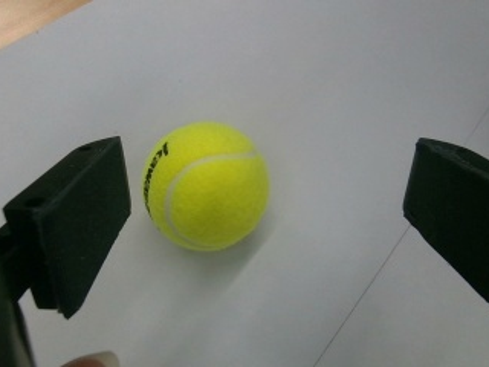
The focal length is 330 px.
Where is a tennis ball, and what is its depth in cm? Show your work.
Position in the image: (204, 172)
Edge pixels: (205, 123), (205, 250)
Span in the image = 250 − 123 = 127 px
Real span ≈ 6.2 cm
Depth = focal length × real span / span in the image = 330 × 6.2 / 127 = 16.1 cm
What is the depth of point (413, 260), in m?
0.208
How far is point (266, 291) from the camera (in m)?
0.189
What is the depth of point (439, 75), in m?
0.281
